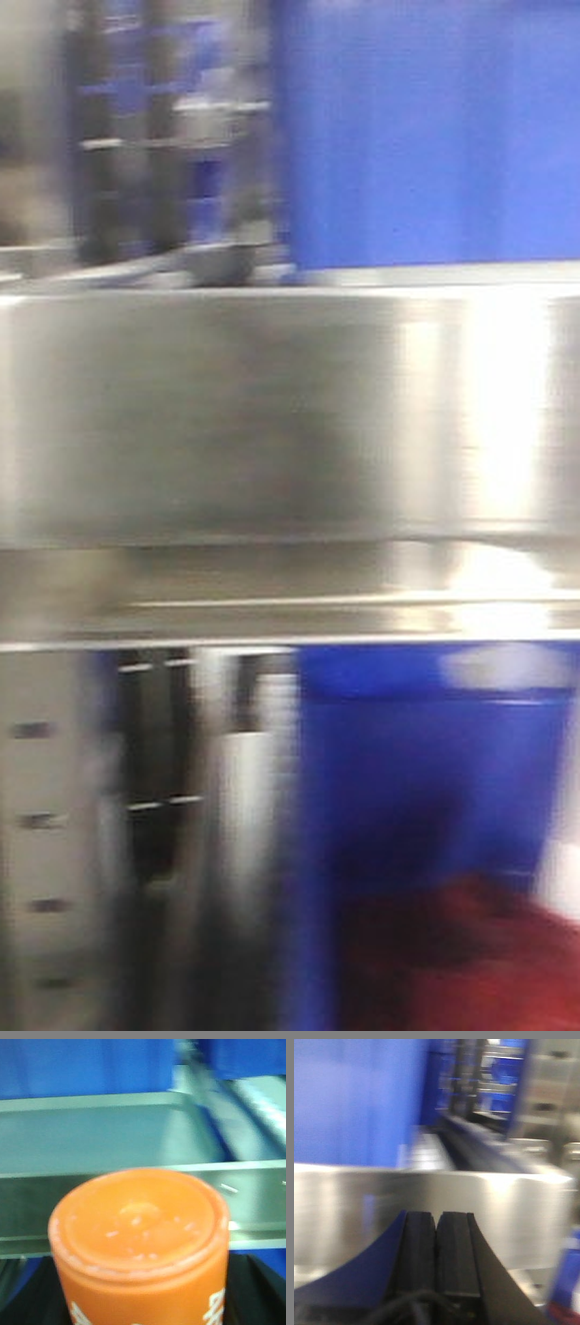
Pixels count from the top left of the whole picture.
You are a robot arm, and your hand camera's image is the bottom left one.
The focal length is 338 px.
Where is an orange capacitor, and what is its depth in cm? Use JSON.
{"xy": [138, 1259], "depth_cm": 7.3}
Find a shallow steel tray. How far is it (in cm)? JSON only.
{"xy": [76, 1136], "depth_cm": 43.6}
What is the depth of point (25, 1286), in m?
0.09
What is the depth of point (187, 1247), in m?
0.07
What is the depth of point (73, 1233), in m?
0.08
